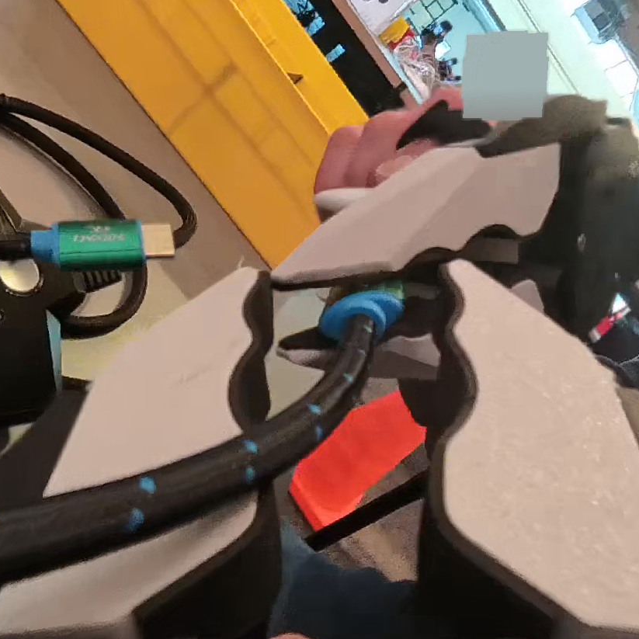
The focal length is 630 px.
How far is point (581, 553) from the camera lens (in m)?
0.067

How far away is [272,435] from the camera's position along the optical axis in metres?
0.080

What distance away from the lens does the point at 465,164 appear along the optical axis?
0.516 feet

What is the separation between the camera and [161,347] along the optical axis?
0.101 metres

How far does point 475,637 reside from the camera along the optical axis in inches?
2.81

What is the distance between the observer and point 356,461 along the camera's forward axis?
5.199 feet
